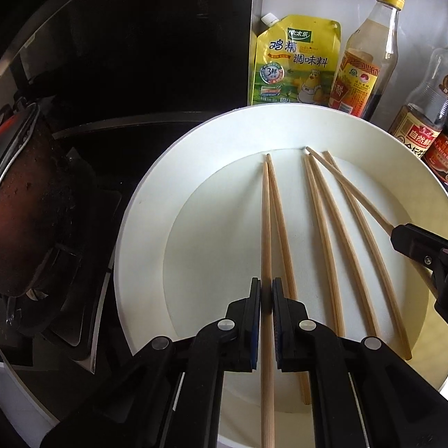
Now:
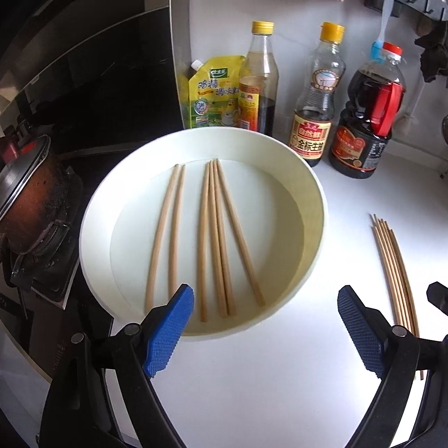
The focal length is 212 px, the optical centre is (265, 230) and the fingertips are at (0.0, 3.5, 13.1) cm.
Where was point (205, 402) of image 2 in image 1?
out of view
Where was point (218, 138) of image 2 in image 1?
[320, 123]
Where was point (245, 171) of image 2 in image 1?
[354, 173]
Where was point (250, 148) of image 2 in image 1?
[364, 145]
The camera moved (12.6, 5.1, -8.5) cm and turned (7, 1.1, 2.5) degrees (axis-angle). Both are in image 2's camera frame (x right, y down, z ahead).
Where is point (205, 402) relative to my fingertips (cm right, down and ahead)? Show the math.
Match in image 1: out of view, so can't triangulate
Depth ≈ 16.3 cm
Right of the camera ≈ -6.5 cm
Down from the camera ≈ 18.4 cm
Offset = (right, down, depth) - fingertips = (-6.5, 18.4, 16.3) - (0.0, 3.5, 13.1) = (-6.5, 14.9, 3.2) cm
Between the fingers? no
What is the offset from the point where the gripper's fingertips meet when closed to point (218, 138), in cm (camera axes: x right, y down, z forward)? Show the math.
Match in image 1: (320, 123)
Lens distortion: too large to triangulate
Depth ≈ 30.0 cm
Right of the camera ≈ -7.4 cm
Down from the camera ≈ -14.3 cm
Offset = (right, down, depth) - fingertips = (-7.4, -14.3, 30.0) - (0.0, 3.5, 13.1) = (-7.4, -17.8, 16.9) cm
Between the fingers? no
